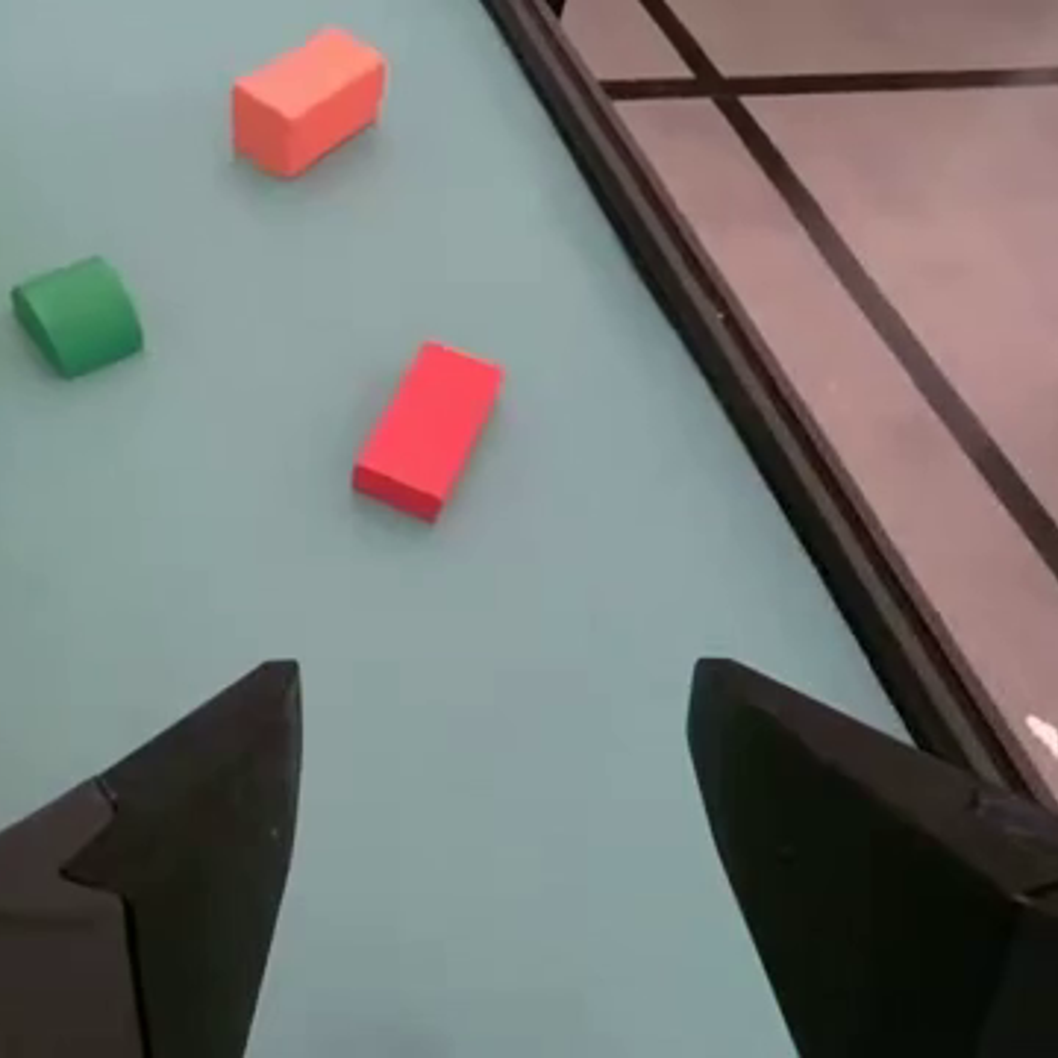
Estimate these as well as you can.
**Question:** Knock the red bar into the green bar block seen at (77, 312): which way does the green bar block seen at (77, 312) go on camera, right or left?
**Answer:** left

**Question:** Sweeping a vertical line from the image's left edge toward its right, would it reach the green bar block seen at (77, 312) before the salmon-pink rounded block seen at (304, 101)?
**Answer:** yes

